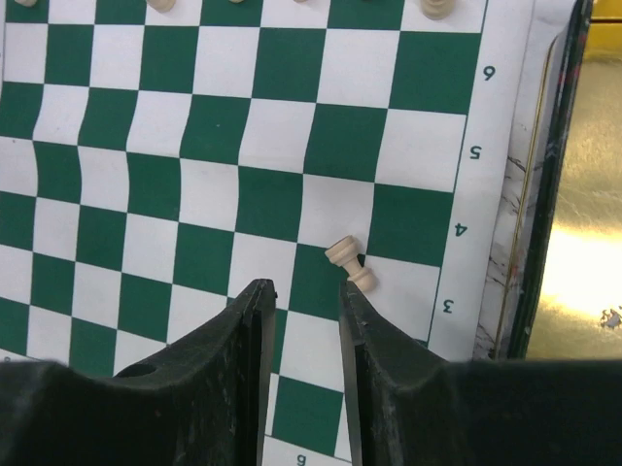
Pixel 415,271 has a depth from the camera of 0.205 meters.
The z-distance from the camera to pixel 318,419 is 0.226 meters.
From the lens, pixel 233,272 is about 0.236 meters away.
In camera coordinates, pixel 540,305 has a depth of 0.185 meters.
Of pixel 13,136 and pixel 214,124, the camera is closer to pixel 214,124.
Along the camera's viewing axis, pixel 235,234 is 0.235 meters out.
The distance separating pixel 235,234 and pixel 540,305 is roughly 0.156 meters.
